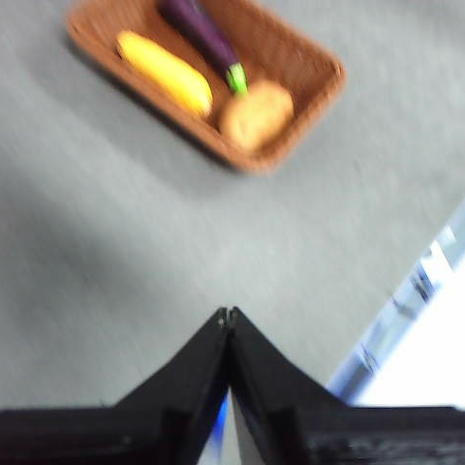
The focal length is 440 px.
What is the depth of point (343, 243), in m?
0.504
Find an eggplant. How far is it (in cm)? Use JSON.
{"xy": [185, 15], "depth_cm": 54.3}
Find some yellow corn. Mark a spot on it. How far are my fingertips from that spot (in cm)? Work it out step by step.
Where the fingertips would meet: at (227, 321), depth: about 13.3 cm
Yellow corn: at (174, 75), depth: about 49.9 cm
Forward = object depth - fingertip depth = 49.9 - 13.3 = 36.6 cm
Right of the fingertips: about -6.0 cm
Down from the fingertips: about -20.6 cm
Distance = sqrt(forward^2 + right^2 + down^2) = sqrt(36.6^2 + (-6.0)^2 + (-20.6)^2) = 42.4 cm
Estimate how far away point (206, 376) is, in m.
0.090
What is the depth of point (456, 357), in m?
0.479
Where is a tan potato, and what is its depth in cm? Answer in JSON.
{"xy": [254, 118], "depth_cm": 49.9}
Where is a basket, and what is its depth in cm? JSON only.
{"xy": [273, 52], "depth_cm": 54.6}
